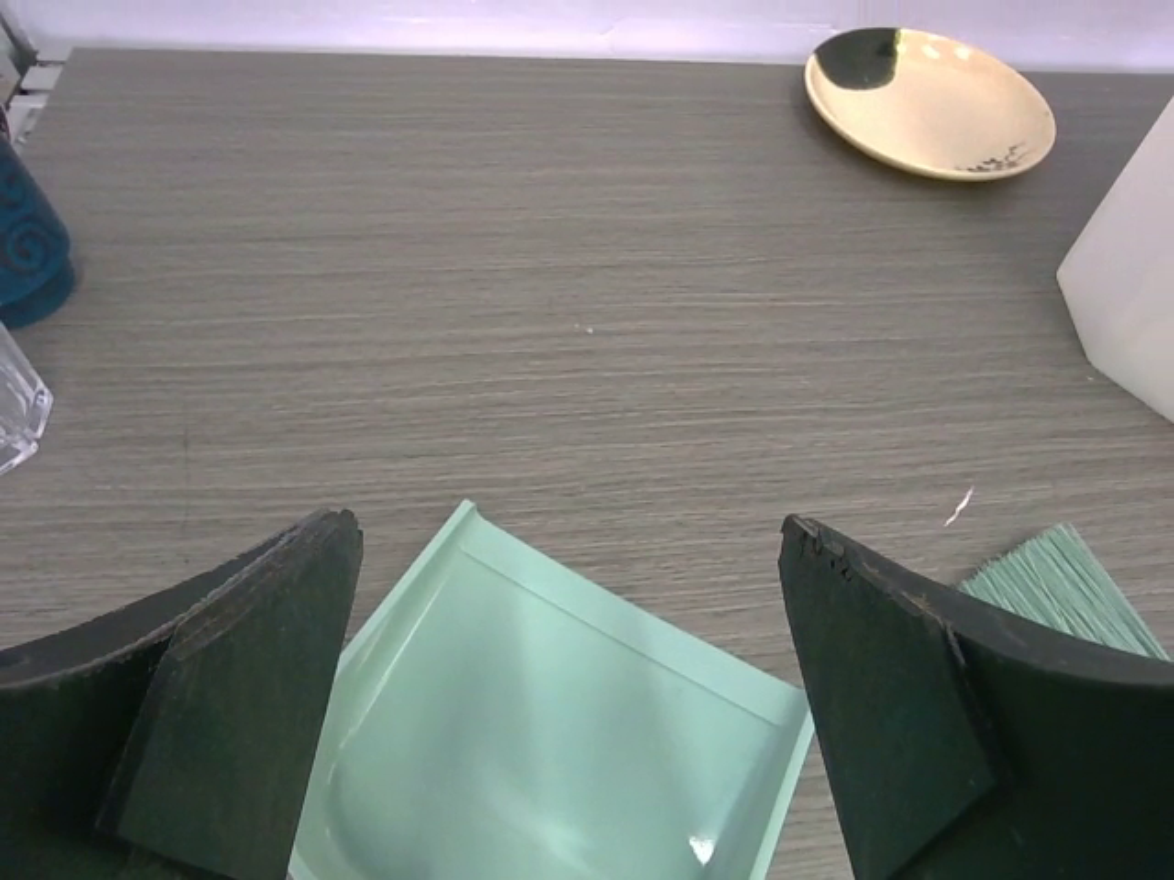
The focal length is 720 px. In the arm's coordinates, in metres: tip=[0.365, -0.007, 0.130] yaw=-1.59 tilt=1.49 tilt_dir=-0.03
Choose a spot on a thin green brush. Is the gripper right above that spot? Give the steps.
Thin green brush: pixel (1050, 582)
Where the gripper would land: (556, 692)
Offset right in the picture ≈ 0.190 m
Offset up in the picture ≈ 0.043 m
Picture right, in the arm's axes = (cos(yaw), sin(yaw)) = (cos(-1.59), sin(-1.59)) = (-0.019, -1.000)
Picture up, in the arm's axes = (-sin(yaw), cos(yaw)) = (1.000, -0.019)
Move = offset right × picture right + offset up × picture up = 0.190 × (-0.019, -1.000) + 0.043 × (1.000, -0.019) = (0.039, -0.191) m
Target = tip + move = (0.365, -0.007) + (0.039, -0.191) = (0.404, -0.198) m
Length of the move = √(0.039² + (-0.191)²) = 0.195 m
Lined up (within 0.02 m)? 0.195 ≥ 0.02, so no
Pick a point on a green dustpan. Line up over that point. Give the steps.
Green dustpan: pixel (527, 728)
Where the gripper would land: (556, 692)
Offset right in the picture ≈ -0.009 m
Offset up in the picture ≈ -0.011 m
Picture right, in the arm's axes = (cos(yaw), sin(yaw)) = (cos(-1.59), sin(-1.59)) = (-0.019, -1.000)
Picture up, in the arm's axes = (-sin(yaw), cos(yaw)) = (1.000, -0.019)
Move = offset right × picture right + offset up × picture up = -0.009 × (-0.019, -1.000) + (-0.011) × (1.000, -0.019) = (-0.011, 0.009) m
Target = tip + move = (0.365, -0.007) + (-0.011, 0.009) = (0.354, 0.002) m
Length of the move = √((-0.011)² + 0.009²) = 0.014 m
Lined up before moving (within 0.02 m)? 0.014 < 0.02, so yes
